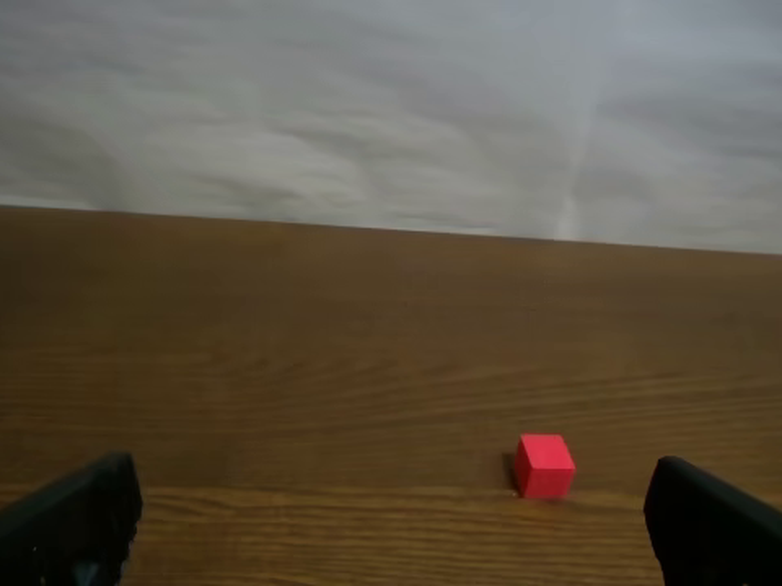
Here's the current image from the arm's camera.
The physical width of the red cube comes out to three centimetres.
